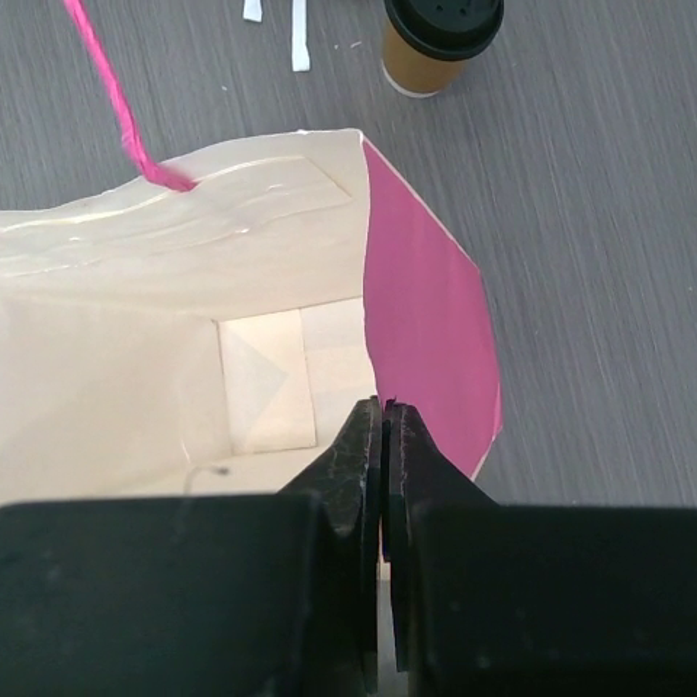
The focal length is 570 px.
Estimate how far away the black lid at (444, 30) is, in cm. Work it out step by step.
True span ≈ 7.5 cm
Endpoints: (395, 30), (497, 30)
Apparent span = 497 - 395 = 102 px
Depth = focal length * true span / apparent span = 570 * 7.5 / 102 = 41.9 cm
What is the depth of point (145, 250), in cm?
22.6
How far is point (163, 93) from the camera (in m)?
0.447
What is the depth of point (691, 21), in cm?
56.7
